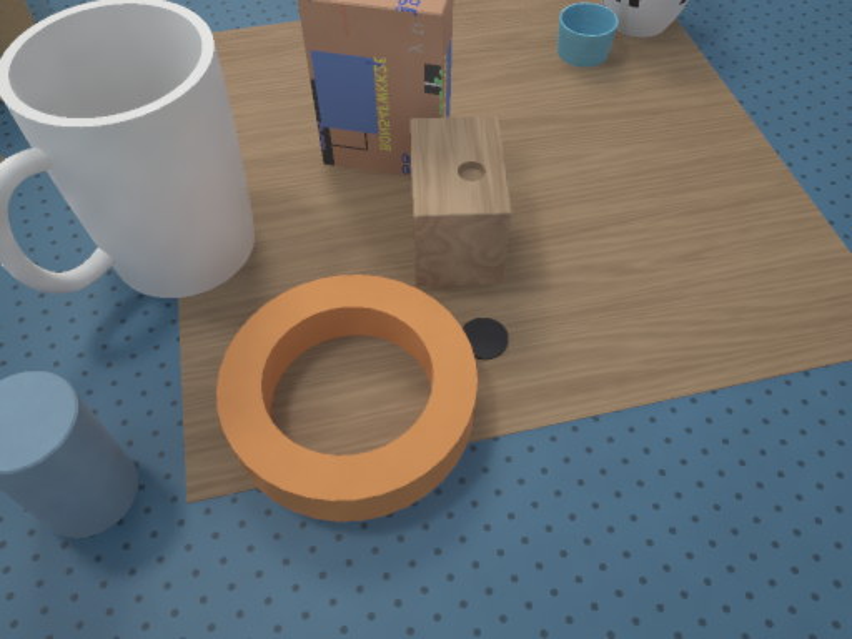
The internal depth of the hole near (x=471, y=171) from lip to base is 5 mm.
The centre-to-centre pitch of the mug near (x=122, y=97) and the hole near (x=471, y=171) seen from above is 155 mm.
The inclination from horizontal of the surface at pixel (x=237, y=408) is 0 degrees.
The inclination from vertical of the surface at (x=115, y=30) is 1 degree.
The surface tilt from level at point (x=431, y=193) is 0 degrees.
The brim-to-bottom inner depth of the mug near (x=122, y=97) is 112 mm.
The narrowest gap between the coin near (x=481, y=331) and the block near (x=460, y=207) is 23 mm.
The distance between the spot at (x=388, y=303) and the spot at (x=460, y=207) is 56 mm.
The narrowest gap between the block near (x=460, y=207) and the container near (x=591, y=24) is 129 mm.
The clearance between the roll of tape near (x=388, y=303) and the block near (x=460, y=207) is 17 mm.
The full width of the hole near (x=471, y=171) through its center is 14 mm.
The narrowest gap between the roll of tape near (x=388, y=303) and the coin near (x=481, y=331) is 3 mm.
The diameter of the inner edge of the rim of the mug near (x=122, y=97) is 78 mm.
